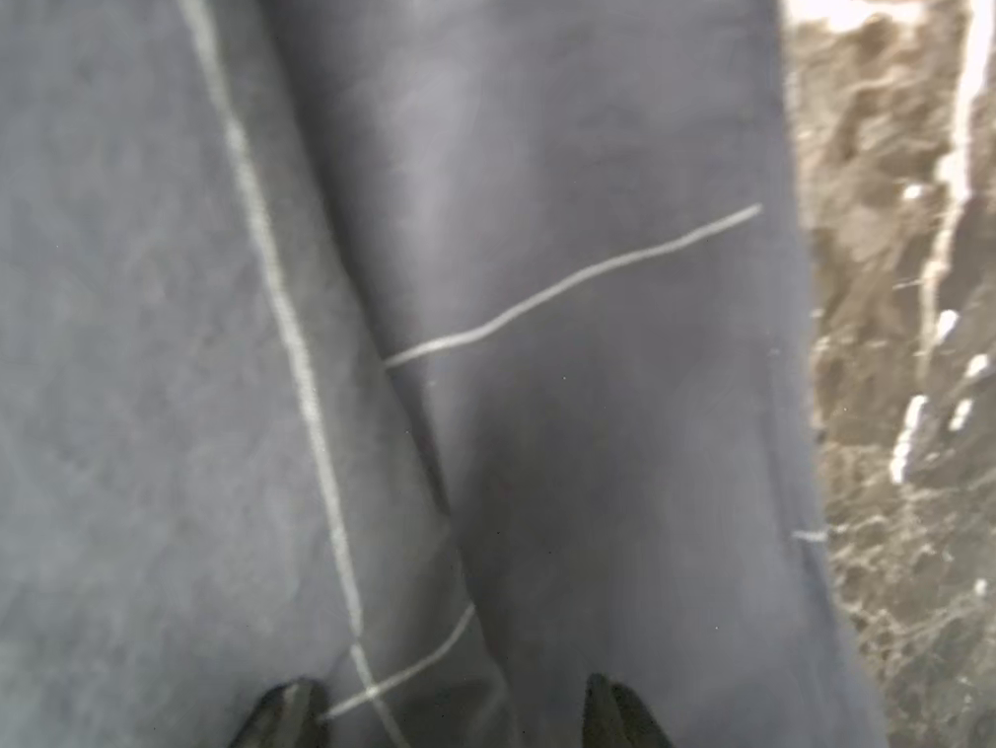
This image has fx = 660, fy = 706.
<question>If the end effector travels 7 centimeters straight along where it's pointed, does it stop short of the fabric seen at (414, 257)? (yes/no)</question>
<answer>no</answer>
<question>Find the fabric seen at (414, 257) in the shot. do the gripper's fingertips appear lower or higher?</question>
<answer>lower</answer>
